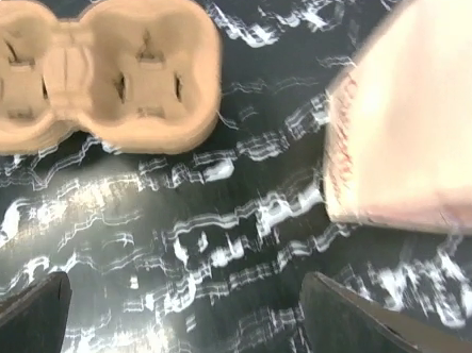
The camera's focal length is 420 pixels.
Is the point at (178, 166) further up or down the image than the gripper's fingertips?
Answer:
up
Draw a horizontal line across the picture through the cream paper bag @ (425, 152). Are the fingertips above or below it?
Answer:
below
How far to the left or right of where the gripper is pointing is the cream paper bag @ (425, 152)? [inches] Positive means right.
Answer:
4.4
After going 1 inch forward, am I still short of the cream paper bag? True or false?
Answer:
true
